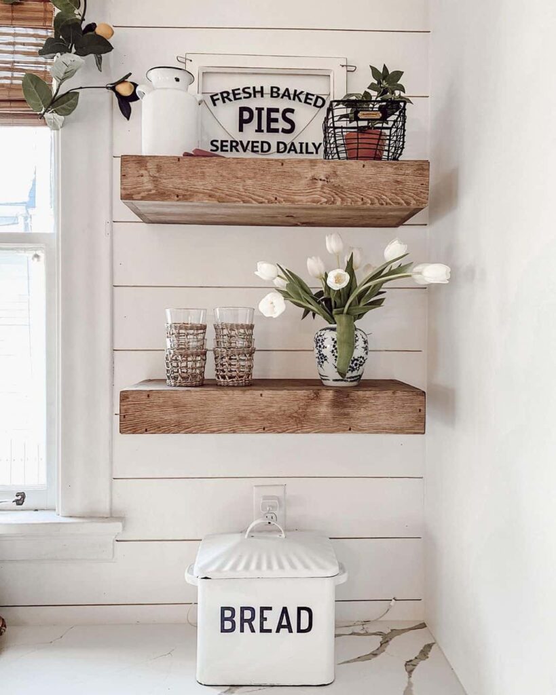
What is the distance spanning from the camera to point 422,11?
123 centimetres

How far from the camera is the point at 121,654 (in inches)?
43.5

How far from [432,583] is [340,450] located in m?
0.32

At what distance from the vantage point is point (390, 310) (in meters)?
1.25

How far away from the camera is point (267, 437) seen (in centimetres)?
123

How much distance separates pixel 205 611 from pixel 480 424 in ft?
1.85

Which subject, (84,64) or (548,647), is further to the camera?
(84,64)

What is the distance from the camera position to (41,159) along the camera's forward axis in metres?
1.29

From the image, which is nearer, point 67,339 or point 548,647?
point 548,647

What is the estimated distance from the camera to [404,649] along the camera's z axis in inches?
44.4

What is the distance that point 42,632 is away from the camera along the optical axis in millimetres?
1189

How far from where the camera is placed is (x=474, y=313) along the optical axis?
977 millimetres

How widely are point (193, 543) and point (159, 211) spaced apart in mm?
683

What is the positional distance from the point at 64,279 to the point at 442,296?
77 cm

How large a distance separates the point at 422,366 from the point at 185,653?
74 cm

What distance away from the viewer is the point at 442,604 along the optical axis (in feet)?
3.72

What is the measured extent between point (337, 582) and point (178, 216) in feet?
2.45

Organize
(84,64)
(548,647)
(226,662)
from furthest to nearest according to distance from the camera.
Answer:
(84,64) > (226,662) > (548,647)

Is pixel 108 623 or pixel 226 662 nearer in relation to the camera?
pixel 226 662

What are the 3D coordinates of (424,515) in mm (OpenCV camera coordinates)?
(313, 358, 1249)

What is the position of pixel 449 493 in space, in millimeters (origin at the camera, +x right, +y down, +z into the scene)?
(320, 274, 1096)

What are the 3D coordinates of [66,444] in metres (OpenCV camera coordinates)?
(-0.44, 0.20, 1.22)

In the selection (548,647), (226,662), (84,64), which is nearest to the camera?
(548,647)
